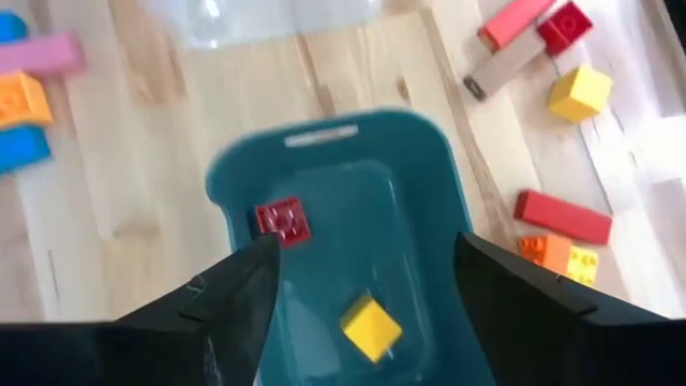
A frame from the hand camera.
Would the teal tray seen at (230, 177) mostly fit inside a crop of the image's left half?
yes
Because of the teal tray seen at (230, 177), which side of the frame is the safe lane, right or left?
right
